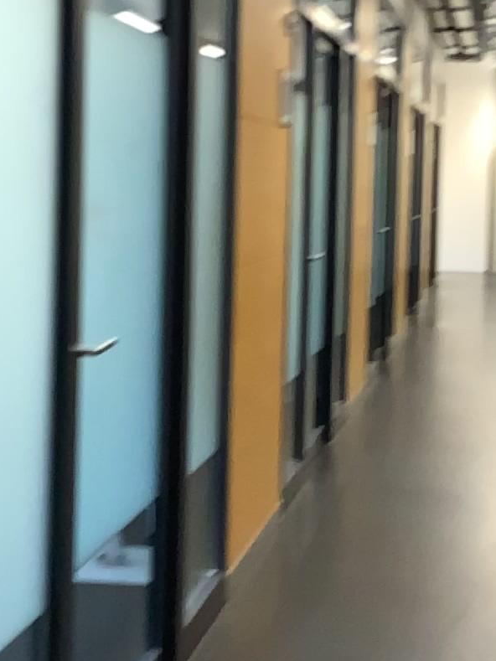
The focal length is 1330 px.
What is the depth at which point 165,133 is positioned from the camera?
351cm

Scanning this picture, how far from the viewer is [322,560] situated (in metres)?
4.82

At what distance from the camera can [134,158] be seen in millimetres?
3342

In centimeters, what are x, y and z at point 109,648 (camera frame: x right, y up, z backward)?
(-40, -92, -398)

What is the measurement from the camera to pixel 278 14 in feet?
15.9

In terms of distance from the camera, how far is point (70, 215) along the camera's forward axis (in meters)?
2.69

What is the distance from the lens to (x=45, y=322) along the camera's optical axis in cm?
255

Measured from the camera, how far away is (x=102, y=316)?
320 centimetres

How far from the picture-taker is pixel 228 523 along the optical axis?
4545mm

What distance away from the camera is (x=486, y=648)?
3.97 metres

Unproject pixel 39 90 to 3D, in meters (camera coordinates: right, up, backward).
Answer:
(-0.39, 0.45, -2.47)
